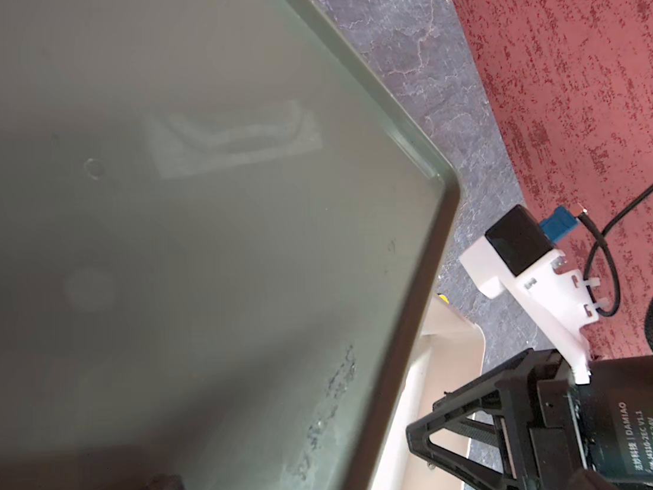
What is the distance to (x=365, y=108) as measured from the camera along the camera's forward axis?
17.0 centimetres

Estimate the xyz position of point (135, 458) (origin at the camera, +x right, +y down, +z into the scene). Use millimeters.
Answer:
(-44, 46, 97)

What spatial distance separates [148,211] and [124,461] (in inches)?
2.26

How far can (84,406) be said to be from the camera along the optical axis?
9.4 centimetres

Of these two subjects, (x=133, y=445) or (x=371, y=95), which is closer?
(x=133, y=445)

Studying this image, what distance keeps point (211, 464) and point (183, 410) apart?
0.050 ft

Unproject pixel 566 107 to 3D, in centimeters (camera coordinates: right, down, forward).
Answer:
(38.9, -20.8, 61.5)

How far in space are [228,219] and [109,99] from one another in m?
0.041

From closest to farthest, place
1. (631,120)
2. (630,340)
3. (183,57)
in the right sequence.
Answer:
(183,57) < (631,120) < (630,340)

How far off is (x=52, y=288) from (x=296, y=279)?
0.205 ft

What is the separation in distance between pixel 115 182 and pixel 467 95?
612 mm

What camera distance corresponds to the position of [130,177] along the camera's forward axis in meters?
0.113

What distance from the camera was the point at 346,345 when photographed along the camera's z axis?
5.40 inches

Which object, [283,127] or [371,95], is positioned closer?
[283,127]

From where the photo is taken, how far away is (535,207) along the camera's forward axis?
2.273 feet

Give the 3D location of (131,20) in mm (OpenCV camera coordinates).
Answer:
(-54, -60, 124)

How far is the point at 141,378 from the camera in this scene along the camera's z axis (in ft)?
0.333

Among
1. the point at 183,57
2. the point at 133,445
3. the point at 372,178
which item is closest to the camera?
the point at 133,445

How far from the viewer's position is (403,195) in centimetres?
17.1

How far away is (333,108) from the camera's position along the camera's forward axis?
160 millimetres

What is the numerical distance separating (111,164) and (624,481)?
0.776ft

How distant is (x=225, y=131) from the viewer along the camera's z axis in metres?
0.132

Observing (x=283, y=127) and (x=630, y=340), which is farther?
(x=630, y=340)
